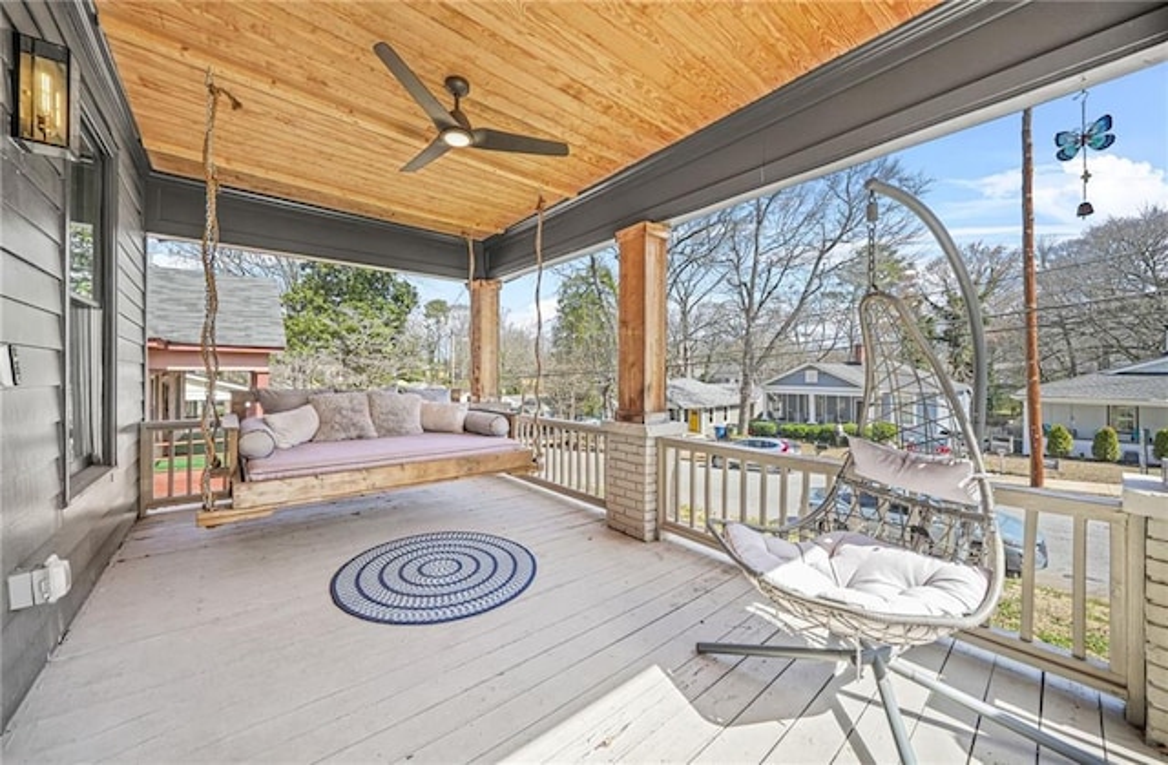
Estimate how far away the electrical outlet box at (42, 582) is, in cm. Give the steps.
Opposite edges: (6, 581), (71, 581)
Real span ~ 22.9 cm
Apparent span = 71 - 6 = 65 px
Focal length ~ 460 px
Distance = focal length * real span / apparent span = 460 * 22.9 / 65 = 162.1 cm
